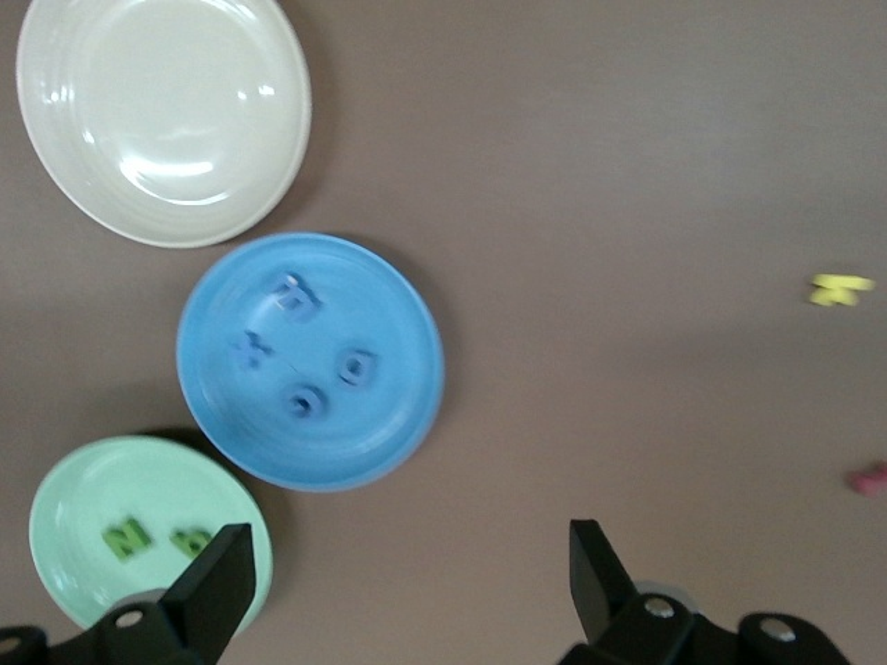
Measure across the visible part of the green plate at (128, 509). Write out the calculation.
Physical span ≈ 19.3 cm
Opposite edges: (29, 529), (267, 535)
Span in the image = √((267 - 29)² + (535 - 529)²) = 238 px
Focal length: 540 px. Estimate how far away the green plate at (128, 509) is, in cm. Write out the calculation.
Depth = focal length · physical span / span in the image = 540 · 19.3 / 238 = 43.8 cm
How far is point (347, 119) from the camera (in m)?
0.387
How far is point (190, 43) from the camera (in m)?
0.368
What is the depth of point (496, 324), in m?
0.418
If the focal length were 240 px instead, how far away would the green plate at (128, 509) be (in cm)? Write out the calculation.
Depth = focal length · physical span / span in the image = 240 · 19.3 / 238 = 19.5 cm
